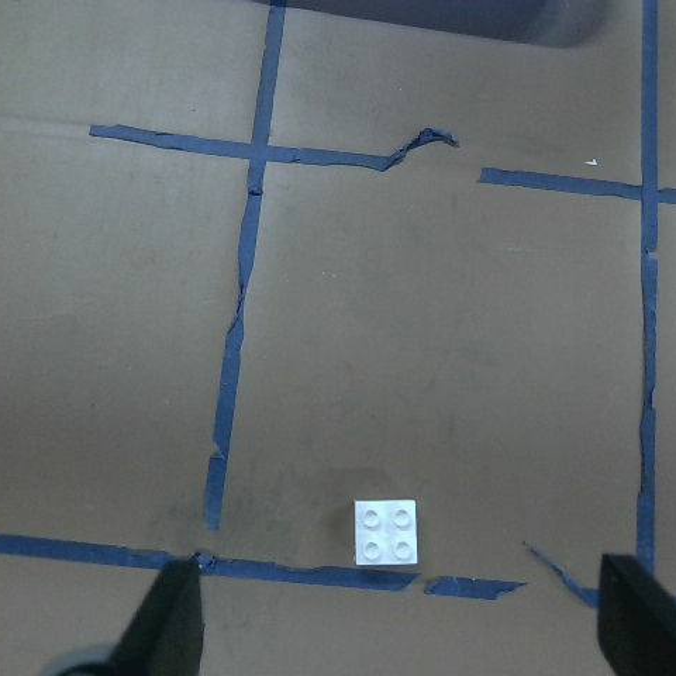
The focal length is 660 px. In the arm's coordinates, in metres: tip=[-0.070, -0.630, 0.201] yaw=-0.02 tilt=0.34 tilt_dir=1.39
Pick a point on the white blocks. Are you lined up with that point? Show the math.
White blocks: at (389, 530)
Going straight down, the gripper lands at: (354, 530)
Gap right in the image ~ 0.019 m
Gap up in the image ~ -0.001 m
Image right, in the arm's axes = (cos(yaw), sin(yaw)) = (cos(-0.02), sin(-0.02)) = (1.000, -0.020)
Image up, in the arm's axes = (-sin(yaw), cos(yaw)) = (0.020, 1.000)
Move = gap right * image right + gap up * image up = 0.019 * (1.000, -0.020) + (-0.001) * (0.020, 1.000) = (0.019, -0.001) m
New position = tip + move = (-0.070, -0.630) + (0.019, -0.001) = (-0.051, -0.631) m
Distance to move = sqrt(0.019**2 + (-0.001)**2) = 0.019 m
Lined up (within 0.02 m)? 0.019 < 0.02, so yes
